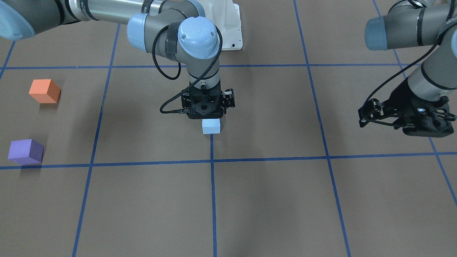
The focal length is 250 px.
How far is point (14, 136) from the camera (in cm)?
83.4
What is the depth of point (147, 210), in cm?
76.0
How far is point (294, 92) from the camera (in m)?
0.965
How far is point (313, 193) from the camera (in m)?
0.807
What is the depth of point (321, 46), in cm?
107.0
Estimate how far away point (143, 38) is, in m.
0.502
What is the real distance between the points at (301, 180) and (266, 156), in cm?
13.8
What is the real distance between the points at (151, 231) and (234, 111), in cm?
48.6
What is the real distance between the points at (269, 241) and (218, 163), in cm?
28.5
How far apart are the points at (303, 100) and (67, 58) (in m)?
0.942
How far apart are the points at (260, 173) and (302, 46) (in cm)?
60.1
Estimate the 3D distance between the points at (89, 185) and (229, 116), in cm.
51.5
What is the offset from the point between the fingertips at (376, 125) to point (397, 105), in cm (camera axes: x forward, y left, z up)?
-12.1, 2.8, 4.0
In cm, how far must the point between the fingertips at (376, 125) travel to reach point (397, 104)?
13.3
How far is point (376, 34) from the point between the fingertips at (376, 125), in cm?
23.3
